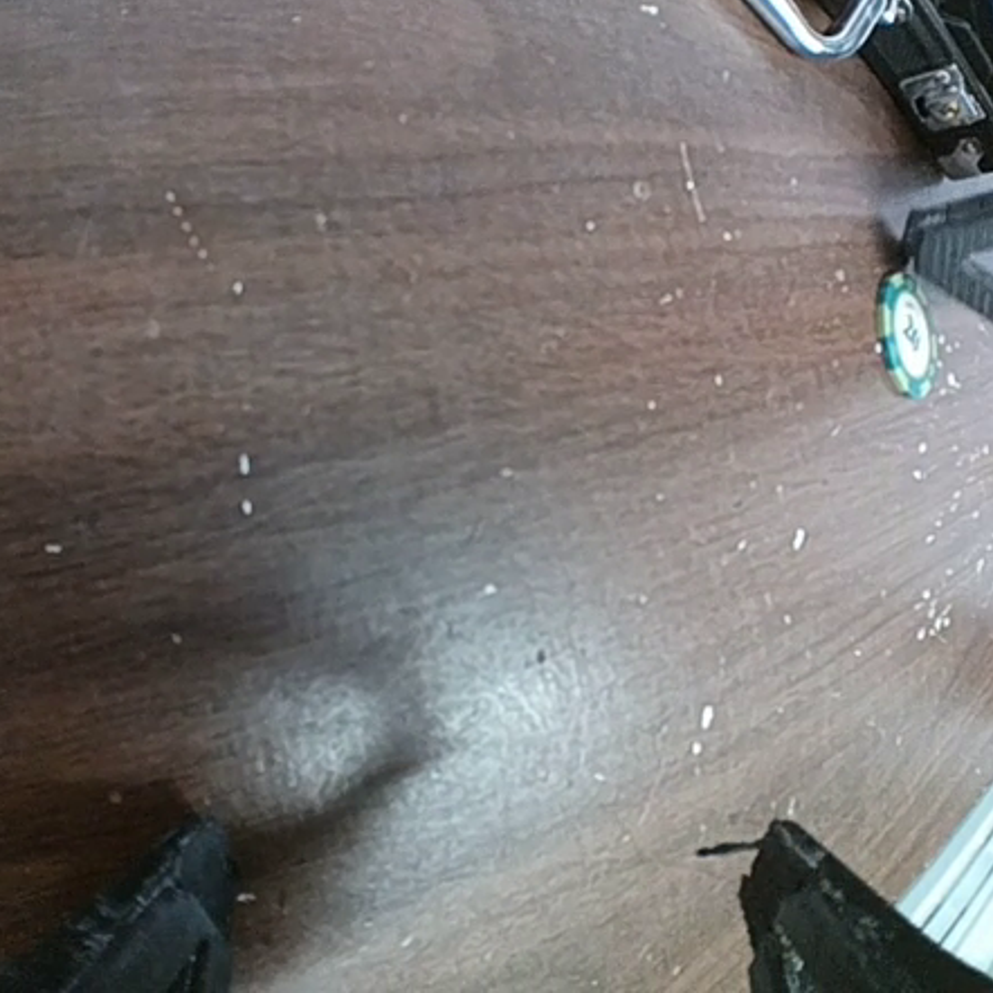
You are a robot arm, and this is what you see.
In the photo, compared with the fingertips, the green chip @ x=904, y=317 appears higher.
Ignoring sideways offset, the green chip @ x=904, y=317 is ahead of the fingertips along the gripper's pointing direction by 15.1 cm.
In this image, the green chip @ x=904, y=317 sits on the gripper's right.
